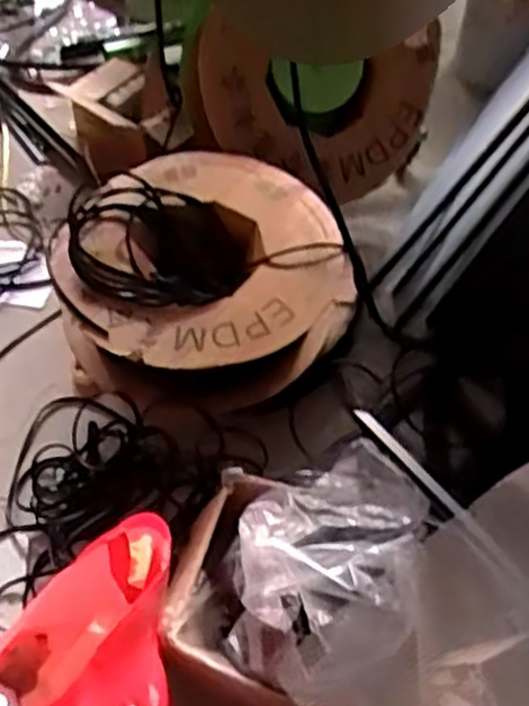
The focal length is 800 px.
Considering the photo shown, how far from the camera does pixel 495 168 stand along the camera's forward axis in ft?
4.584

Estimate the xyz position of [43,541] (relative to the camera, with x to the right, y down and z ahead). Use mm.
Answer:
(-370, 315, 1311)

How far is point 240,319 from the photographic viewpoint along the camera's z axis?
1.314 metres

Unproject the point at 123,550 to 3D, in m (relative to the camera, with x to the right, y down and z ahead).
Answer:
(-0.174, 0.243, 0.971)

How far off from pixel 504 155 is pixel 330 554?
726 millimetres

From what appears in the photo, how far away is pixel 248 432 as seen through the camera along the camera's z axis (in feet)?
4.623

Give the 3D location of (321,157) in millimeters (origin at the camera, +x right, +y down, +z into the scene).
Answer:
(113, -394, 1658)

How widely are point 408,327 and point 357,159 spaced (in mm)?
356

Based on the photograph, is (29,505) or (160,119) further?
(160,119)

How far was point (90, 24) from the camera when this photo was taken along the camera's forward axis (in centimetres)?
241.1

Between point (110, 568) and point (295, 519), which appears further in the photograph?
point (295, 519)

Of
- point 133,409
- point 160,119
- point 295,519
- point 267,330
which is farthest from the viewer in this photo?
point 160,119

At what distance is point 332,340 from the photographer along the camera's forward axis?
1467 millimetres

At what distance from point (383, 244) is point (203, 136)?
452mm

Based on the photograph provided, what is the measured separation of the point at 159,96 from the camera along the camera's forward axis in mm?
2027

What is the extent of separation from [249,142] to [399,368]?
544mm

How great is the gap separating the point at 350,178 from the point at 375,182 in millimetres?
68

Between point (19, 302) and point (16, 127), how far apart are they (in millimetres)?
557

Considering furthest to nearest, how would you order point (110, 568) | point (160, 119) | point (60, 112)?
point (60, 112), point (160, 119), point (110, 568)

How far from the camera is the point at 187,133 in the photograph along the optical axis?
179.7cm

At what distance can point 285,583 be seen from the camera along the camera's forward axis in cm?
105.5

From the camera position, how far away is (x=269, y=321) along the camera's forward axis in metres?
1.310

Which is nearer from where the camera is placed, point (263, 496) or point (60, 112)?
point (263, 496)
